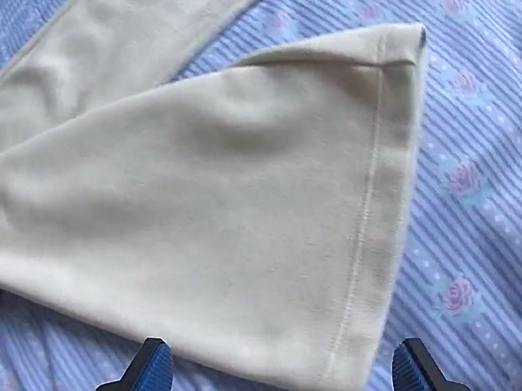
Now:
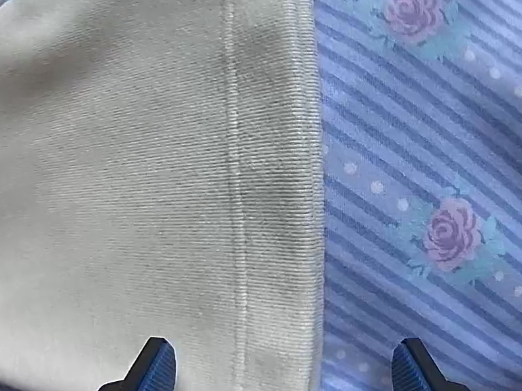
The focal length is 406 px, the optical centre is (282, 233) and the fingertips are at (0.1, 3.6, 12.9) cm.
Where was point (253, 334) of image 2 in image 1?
[350, 325]
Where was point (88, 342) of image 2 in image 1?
[225, 319]
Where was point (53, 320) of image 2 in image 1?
[196, 299]
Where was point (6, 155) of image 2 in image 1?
[191, 180]
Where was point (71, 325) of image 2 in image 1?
[212, 305]
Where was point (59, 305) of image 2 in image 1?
[205, 290]
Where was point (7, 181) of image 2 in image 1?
[185, 196]
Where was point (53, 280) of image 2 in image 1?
[204, 272]
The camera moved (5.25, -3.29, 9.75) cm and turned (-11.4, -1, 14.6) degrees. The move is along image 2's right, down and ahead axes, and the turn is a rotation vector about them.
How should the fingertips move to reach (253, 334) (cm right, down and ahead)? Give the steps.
Match in image 1: (350, 325)
Lens distortion: small
Without the rotation = (350, 325) rotated by (11.4, 1, -14.6) degrees = (366, 223)
Disparity in x = 366 - 253 = 113 px
Pixels from centre = 366 - 282 = 84 px
Depth = (focal length * move right - pixels from centre * move ahead) / disparity = (406 * 5.25 - 84 * 9.75) / 113 = (2131.5 - 819) / 113 = 1312.5 / 113 = 11.6 cm
Right of the camera = (x - centre x) * depth / focal length = (253 - 282) * 11.6 / 406 = -0.8 cm
Down from the camera = (y - centre y) * depth / focal length = (334 - 233) * 11.6 / 406 = 2.9 cm
From the fingertips = (right, down, depth) - fingertips = (-0.8, 2.9, 11.6) - (0.1, 3.6, 12.9) = (-0.9, -0.7, -1.3) cm
Is that point where the fingertips would close? maybe
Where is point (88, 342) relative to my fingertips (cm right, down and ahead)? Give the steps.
Match in image 1: (225, 319)
Lens distortion: too large to triangulate
Depth ~ 13.8 cm
Right of the camera ~ -7.4 cm
Down from the camera ~ 4.2 cm
From the fingertips = (right, down, depth) - fingertips = (-7.4, 4.2, 13.8) - (0.1, 3.6, 12.9) = (-7.5, 0.6, 0.9) cm
Is that point where the fingertips would close? no
